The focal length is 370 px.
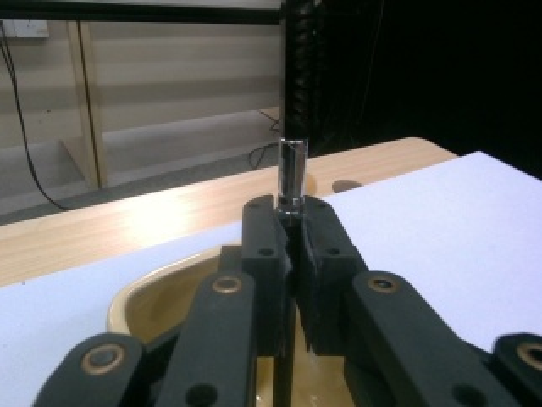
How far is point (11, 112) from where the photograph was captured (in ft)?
3.494

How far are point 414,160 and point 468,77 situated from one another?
75.5cm

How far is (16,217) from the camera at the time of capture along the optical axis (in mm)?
1218

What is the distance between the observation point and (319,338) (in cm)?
8.2

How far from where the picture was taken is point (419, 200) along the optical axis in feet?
1.367

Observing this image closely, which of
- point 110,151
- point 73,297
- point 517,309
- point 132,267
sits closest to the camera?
point 73,297

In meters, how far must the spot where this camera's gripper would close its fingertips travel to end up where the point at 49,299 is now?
0.199

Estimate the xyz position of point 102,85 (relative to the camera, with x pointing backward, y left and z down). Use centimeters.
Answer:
(-121.8, 57.9, -40.4)

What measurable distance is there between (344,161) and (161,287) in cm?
41.6

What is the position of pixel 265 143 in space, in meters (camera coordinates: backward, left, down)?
(-2.010, 0.035, -0.329)

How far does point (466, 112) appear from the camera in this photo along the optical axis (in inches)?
45.33

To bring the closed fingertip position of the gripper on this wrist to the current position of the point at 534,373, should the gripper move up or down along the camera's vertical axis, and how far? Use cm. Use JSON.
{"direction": "down", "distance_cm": 1.8}

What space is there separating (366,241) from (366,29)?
115.2 centimetres

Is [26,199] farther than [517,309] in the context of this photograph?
Yes

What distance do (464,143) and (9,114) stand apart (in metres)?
1.414

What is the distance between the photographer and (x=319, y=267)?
0.078 metres

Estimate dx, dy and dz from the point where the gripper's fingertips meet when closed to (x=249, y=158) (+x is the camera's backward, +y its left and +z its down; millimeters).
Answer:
(-1757, 114, -235)

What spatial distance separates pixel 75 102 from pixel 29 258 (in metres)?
1.079

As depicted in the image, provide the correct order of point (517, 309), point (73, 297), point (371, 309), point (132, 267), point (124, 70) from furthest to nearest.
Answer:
point (124, 70), point (517, 309), point (132, 267), point (73, 297), point (371, 309)

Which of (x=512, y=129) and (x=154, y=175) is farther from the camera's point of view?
(x=154, y=175)

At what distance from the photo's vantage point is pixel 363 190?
41.6 cm

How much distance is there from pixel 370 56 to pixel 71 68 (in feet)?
3.367

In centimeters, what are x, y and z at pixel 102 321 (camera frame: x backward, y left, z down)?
(-22.6, 10.7, 7.5)

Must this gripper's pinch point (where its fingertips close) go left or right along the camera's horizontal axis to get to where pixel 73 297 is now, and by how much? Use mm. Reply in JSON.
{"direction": "left", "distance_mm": 136}

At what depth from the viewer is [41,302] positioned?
0.230 meters

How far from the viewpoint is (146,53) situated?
4.117ft

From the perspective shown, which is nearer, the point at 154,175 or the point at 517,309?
the point at 517,309
